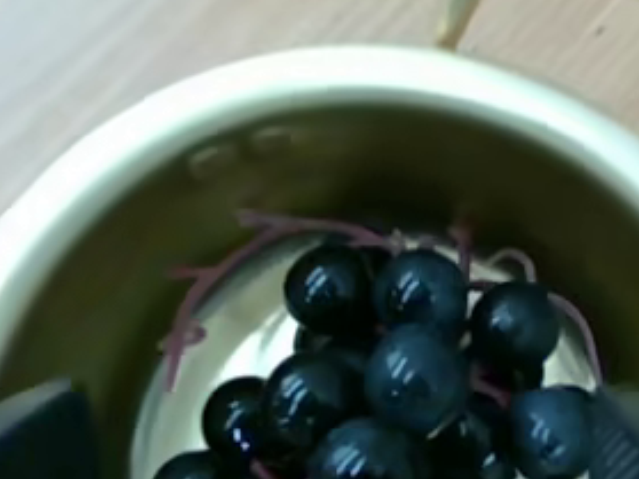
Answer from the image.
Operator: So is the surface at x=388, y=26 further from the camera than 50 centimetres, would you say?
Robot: No
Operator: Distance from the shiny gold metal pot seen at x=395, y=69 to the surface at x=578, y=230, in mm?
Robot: 52 millimetres
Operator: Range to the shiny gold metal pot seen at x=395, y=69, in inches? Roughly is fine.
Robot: 7 inches
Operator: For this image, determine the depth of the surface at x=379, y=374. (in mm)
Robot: 173 millimetres
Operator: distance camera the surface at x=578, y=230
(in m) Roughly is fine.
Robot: 0.18 metres
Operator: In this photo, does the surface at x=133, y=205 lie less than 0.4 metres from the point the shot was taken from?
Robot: Yes
